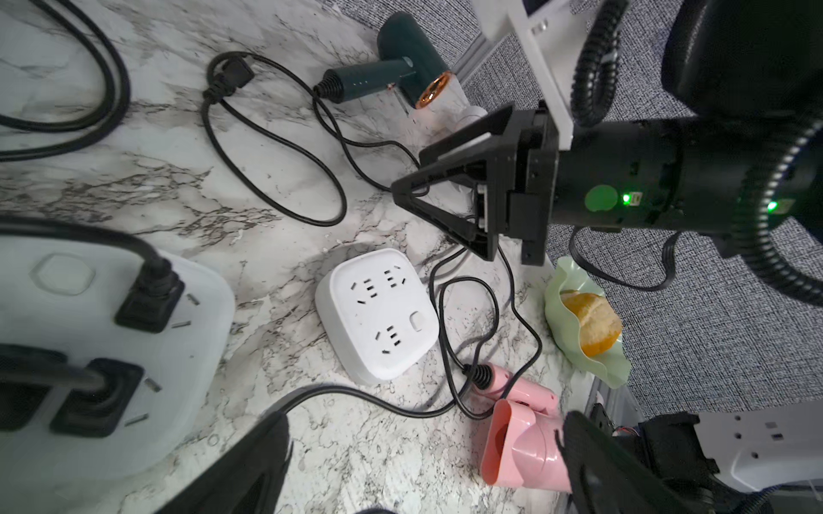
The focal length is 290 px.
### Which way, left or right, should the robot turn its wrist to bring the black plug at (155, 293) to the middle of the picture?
left

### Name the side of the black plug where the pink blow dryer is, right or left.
right

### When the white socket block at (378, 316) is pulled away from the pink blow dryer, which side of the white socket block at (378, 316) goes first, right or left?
left

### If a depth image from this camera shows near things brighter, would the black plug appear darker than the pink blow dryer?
no

